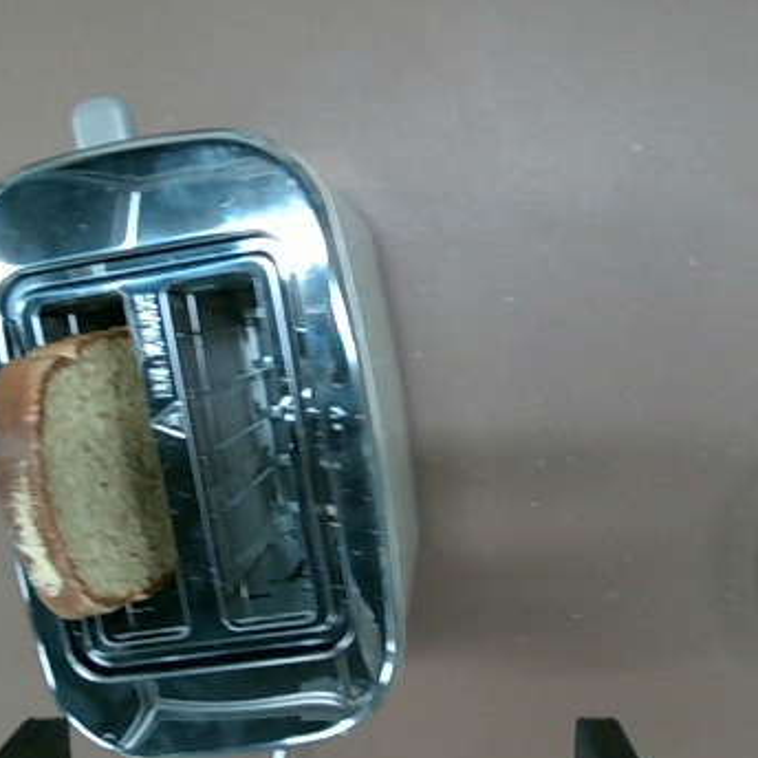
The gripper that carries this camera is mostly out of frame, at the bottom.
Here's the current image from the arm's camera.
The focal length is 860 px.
How far apart are the jaw tips and the silver toaster at (199,448) in mm? Roughly is fine.
189 mm
